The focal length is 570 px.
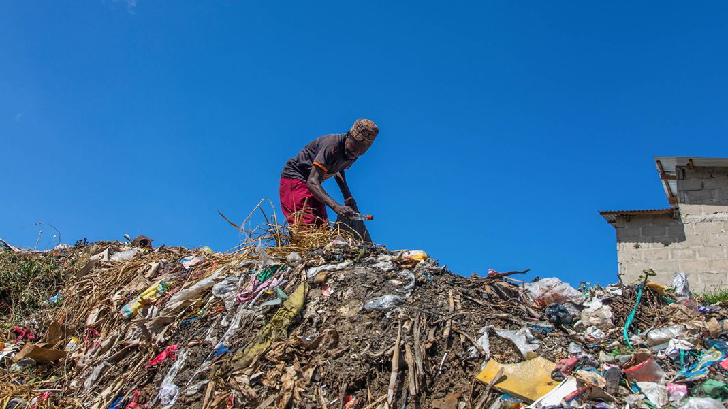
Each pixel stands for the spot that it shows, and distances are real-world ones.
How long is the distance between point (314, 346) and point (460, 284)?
140cm

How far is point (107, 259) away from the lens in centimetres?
644

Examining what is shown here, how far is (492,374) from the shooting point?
3.35m

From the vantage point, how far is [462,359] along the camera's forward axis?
350 centimetres

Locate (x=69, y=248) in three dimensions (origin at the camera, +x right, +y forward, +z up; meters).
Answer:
(-4.03, 7.72, -0.61)

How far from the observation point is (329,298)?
4.20 m

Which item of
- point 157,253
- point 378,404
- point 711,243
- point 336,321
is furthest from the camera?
point 711,243

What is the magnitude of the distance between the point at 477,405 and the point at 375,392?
0.59 metres

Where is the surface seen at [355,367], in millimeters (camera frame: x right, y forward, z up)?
(-51, 3466, -999)

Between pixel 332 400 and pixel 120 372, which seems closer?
pixel 332 400

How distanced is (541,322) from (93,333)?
3.84 metres

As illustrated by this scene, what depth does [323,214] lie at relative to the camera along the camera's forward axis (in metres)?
5.79

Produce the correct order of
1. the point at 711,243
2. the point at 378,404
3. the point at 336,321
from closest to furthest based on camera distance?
the point at 378,404
the point at 336,321
the point at 711,243

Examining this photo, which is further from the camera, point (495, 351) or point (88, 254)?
point (88, 254)

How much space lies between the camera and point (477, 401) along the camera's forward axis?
321 centimetres

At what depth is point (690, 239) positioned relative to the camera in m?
10.0

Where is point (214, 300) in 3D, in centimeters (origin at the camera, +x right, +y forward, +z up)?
(-125, 472, -80)

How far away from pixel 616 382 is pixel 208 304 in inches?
123

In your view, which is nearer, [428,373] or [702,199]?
[428,373]

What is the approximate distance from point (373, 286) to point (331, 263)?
1.99 ft

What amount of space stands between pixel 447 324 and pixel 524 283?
1306mm

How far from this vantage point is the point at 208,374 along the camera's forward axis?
3.77 metres

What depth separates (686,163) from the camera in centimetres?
980
